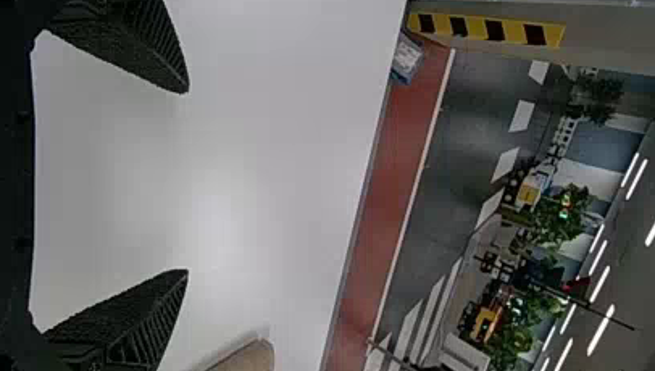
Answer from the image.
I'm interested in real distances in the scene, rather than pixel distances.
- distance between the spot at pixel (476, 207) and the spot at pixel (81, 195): 6.155 m
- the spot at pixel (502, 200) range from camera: 8.106 m
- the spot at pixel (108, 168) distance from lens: 0.231 m
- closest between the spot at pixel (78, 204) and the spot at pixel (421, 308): the spot at pixel (78, 204)
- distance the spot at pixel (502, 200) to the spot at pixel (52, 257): 8.963 m
